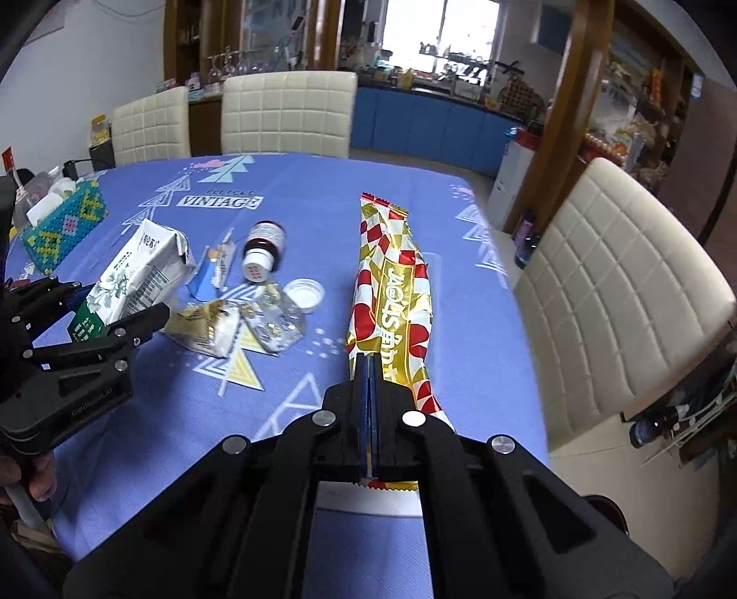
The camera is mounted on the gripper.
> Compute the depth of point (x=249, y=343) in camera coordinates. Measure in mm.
250 millimeters
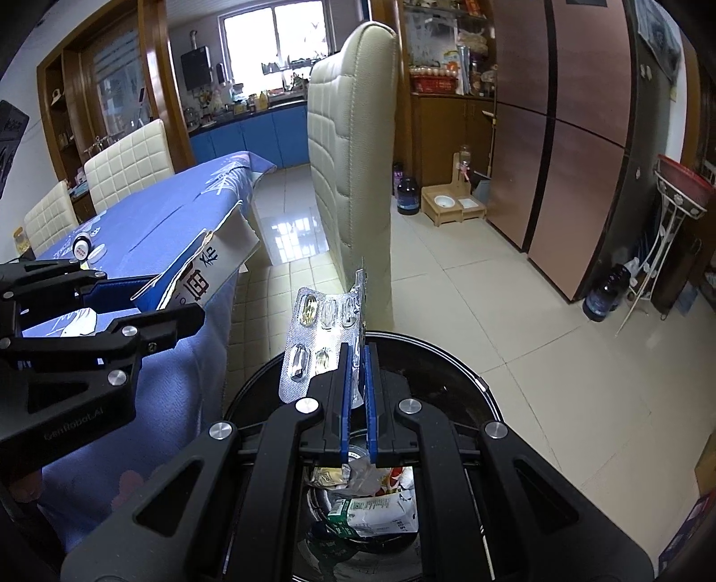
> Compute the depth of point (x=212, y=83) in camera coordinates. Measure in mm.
2361 millimeters
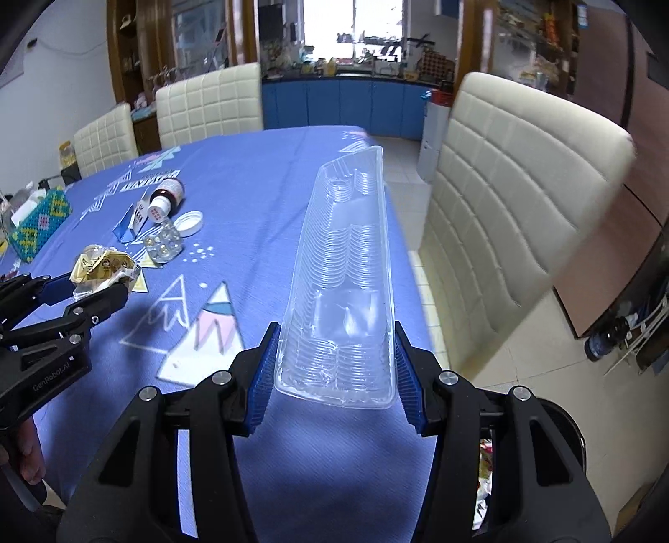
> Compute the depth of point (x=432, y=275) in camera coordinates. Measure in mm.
595 millimeters
